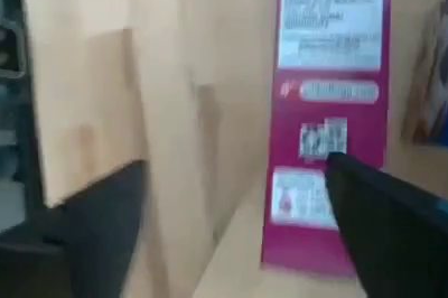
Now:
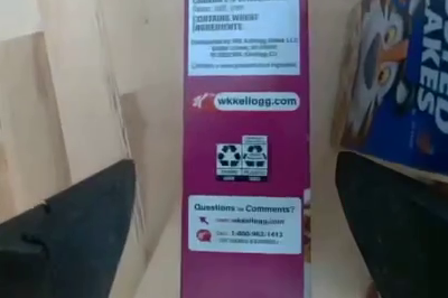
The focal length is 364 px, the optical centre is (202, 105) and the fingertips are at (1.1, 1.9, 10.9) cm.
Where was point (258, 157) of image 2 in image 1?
[336, 141]
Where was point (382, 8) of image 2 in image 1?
out of view
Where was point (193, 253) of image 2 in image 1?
[274, 227]
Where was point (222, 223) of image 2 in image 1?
[302, 198]
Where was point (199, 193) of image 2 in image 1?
[283, 169]
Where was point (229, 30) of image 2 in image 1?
[316, 28]
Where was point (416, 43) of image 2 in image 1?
out of view
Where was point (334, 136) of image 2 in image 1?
[406, 132]
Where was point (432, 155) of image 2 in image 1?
out of view
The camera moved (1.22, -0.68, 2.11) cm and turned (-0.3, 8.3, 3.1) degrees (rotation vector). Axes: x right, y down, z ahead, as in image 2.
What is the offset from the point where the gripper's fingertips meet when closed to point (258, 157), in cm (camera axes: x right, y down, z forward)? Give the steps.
Match in image 1: (336, 141)
Lens distortion: small
Without the rotation = (336, 141) rotated by (0.3, -8.3, -3.1) degrees = (280, 132)
Disparity in y = 132 - 157 = -25 px
Pixels from centre = 132 - 105 = 27 px
Depth = (focal length * move down - pixels from centre * move ahead) / disparity = (364 * (-0.68) - 27 * 2.11) / (-25) = (-247.52 - 56.97) / (-25) = -304.49 / (-25) = 12.2 cm
Right of the camera = (x - centre x) * depth / focal length = (258 - 202) * 12.2 / 364 = 1.9 cm
Down from the camera = (y - centre y) * depth / focal length = (157 - 105) * 12.2 / 364 = 1.7 cm
From the fingertips = (right, down, depth) - fingertips = (1.9, 1.7, 12.2) - (1.1, 1.9, 10.9) = (0.8, -0.2, 1.3) cm
Would the fingertips close on that exact spot? maybe
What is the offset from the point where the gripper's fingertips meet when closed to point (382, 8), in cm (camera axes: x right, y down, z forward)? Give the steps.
Match in image 1: out of view, so can't triangulate
Estimated depth: about 14.6 cm
Right of the camera = (x - centre x) * depth / focal length = (382 - 202) * 14.6 / 364 = 7.2 cm
Down from the camera = (y - centre y) * depth / focal length = (8 - 105) * 14.6 / 364 = -3.9 cm
From the fingertips = (right, down, depth) - fingertips = (7.2, -3.9, 14.6) - (1.1, 1.9, 10.9) = (6.1, -5.8, 3.7) cm
Would the fingertips close on that exact spot? no
